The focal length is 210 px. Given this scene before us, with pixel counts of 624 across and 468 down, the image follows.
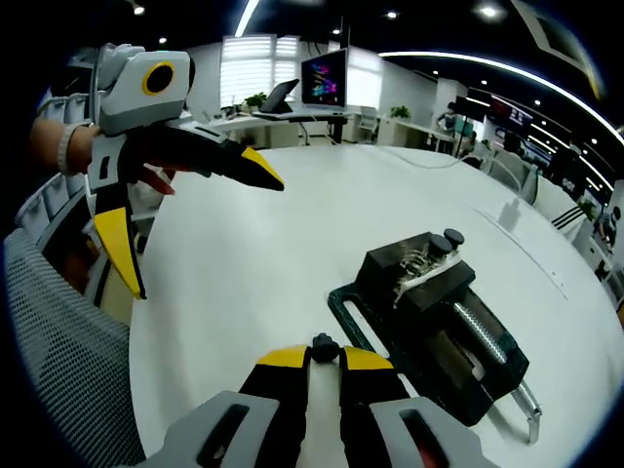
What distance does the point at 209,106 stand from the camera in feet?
9.546

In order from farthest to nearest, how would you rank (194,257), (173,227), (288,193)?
1. (288,193)
2. (173,227)
3. (194,257)

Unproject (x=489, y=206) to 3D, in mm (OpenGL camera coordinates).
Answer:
(414, 100, -375)

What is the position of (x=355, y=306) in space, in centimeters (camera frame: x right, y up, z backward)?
(2.8, -4.7, -15.9)

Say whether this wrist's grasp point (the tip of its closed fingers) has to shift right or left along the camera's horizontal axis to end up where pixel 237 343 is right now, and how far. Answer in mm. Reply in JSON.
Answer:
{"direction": "left", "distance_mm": 63}

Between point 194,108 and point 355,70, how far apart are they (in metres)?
3.389

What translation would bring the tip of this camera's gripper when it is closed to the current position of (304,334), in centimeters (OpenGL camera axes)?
(-1.5, -0.1, -1.2)

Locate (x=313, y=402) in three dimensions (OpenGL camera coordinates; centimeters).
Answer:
(-0.4, -9.4, -10.0)

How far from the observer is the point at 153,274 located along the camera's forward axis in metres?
0.164

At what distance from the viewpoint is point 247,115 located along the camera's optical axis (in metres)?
2.052

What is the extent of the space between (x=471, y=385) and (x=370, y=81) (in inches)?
197.31

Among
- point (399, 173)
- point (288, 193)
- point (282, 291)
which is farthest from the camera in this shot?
point (399, 173)

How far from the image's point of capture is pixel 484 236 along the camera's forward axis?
26.1cm

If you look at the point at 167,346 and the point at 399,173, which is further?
the point at 399,173

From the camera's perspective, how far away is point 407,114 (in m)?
3.275

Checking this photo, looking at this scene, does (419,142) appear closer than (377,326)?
No

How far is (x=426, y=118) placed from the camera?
12.884 ft

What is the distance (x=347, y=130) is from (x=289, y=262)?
4326 mm

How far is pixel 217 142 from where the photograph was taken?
14.4 cm

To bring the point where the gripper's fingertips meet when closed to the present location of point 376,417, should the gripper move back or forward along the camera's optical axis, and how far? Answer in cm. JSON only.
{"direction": "back", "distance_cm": 8.0}

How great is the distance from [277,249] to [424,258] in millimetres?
138

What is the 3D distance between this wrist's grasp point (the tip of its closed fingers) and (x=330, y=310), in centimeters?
3.3

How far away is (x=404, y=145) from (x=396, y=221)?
154.03 inches

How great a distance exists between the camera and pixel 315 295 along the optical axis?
16.5cm

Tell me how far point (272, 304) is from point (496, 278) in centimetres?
26.2

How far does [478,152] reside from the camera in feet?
9.740
